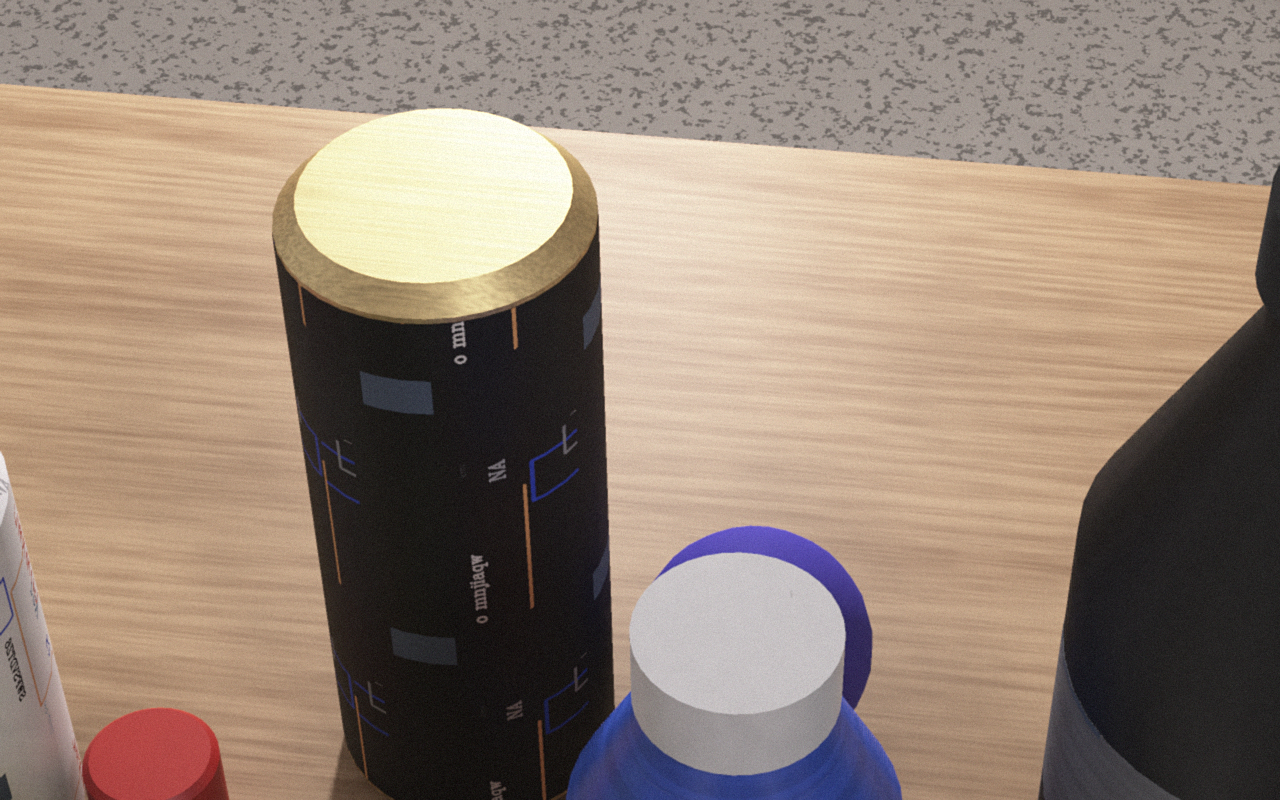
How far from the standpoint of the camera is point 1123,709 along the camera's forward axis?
344 mm

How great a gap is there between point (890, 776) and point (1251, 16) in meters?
1.66

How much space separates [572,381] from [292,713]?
0.12 m

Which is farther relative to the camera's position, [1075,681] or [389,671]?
[389,671]

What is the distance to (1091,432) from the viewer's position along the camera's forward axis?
0.57m

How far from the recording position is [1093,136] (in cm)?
184.3

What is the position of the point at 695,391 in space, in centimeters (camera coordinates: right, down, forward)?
(1.2, -0.2, 58.0)

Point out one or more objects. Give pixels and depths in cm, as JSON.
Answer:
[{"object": "can", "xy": [454, 447], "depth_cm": 42.1}]

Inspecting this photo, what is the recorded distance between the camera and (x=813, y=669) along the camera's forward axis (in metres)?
0.35

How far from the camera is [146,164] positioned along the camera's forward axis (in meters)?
0.64

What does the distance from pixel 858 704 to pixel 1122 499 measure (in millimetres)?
177

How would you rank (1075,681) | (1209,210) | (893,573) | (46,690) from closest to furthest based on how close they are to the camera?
(1075,681) → (46,690) → (893,573) → (1209,210)

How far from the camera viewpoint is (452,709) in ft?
1.53

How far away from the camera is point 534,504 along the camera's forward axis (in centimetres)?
43.6

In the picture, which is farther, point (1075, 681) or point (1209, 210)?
point (1209, 210)

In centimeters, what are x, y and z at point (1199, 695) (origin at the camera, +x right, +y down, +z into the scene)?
(7.1, 3.8, 33.1)

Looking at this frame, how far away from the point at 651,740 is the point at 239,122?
333mm

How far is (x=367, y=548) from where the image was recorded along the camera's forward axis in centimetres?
44.3
